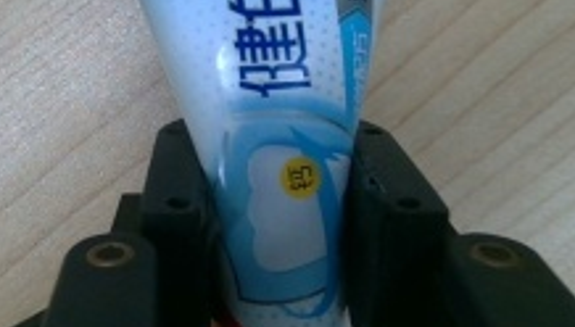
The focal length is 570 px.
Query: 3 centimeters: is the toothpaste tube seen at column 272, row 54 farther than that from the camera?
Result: Yes.
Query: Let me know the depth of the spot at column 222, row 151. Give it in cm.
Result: 8.2 centimeters.
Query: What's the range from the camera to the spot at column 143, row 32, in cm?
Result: 11.6 centimeters.
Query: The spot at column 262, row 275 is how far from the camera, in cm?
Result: 8.3 centimeters.
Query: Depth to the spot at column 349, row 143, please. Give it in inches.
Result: 3.4 inches.
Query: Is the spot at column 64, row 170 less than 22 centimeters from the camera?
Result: Yes.
